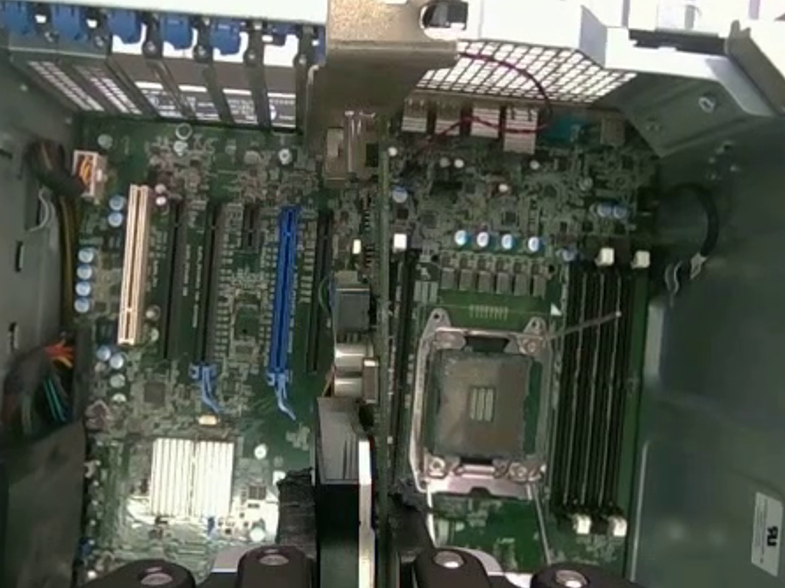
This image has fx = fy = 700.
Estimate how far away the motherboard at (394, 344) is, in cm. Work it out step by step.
True size: about 31.4 cm
Edge pixels: (78, 348), (643, 342)
Size in pixels = sqrt((643 - 78)^2 + (348 - 342)^2) = 565 px
Depth = focal length * true size / size in pixels = 700 * 31.4 / 565 = 38.9 cm
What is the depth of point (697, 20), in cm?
25.7
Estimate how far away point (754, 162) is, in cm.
30.1
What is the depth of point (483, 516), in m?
0.387
